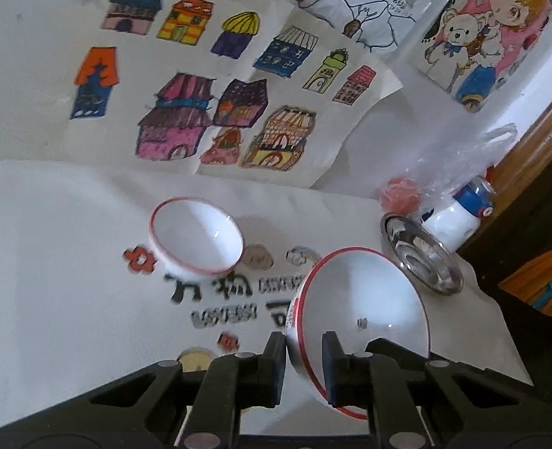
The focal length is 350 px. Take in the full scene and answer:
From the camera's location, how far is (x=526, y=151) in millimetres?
552

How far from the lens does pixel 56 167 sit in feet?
1.03

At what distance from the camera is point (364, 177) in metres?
0.58

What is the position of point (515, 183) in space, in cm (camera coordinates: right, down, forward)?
(47.2, -9.4, 57.6)

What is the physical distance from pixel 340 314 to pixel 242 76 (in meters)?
0.28

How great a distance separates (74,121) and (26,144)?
0.199 feet

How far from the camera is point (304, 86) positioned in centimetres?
39.9

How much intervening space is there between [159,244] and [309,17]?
10.75 inches

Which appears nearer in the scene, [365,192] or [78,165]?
[78,165]

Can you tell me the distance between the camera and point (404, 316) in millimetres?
182

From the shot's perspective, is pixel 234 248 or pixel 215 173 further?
pixel 215 173

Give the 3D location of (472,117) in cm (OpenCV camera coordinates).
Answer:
(36.7, -21.3, 57.0)

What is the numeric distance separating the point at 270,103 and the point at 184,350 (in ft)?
0.95

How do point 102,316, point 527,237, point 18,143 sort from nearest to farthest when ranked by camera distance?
point 102,316, point 18,143, point 527,237

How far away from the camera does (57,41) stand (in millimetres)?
237

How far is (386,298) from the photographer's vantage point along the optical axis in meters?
0.19

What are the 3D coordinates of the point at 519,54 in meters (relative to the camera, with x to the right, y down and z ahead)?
(0.425, -0.322, 0.462)

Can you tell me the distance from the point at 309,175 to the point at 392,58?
0.21 m

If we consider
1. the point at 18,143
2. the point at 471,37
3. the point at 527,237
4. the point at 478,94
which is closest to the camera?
the point at 18,143

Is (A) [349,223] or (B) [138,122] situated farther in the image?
(A) [349,223]

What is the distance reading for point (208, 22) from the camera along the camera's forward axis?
0.956 ft

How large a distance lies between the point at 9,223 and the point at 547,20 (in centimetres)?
82.4

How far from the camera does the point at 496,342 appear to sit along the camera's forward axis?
49.2 centimetres
